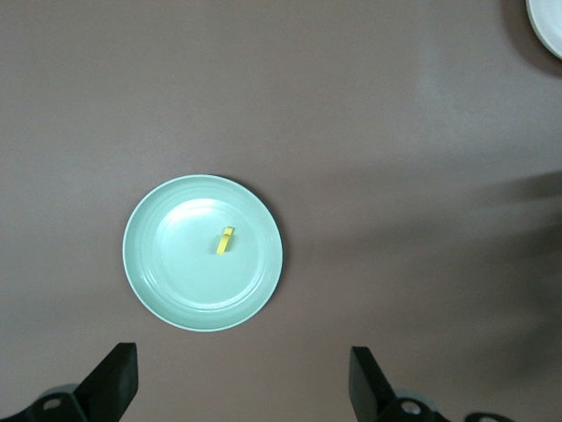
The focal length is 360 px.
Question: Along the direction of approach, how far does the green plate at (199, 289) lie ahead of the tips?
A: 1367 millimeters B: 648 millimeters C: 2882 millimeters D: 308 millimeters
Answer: D

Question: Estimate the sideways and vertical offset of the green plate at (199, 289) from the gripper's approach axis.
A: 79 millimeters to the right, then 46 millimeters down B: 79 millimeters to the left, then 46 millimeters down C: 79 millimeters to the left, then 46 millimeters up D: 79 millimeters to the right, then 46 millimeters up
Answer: B

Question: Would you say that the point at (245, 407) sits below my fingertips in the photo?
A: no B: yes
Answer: B

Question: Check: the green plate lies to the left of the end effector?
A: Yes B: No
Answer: A

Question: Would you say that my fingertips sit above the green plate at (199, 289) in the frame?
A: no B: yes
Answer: A

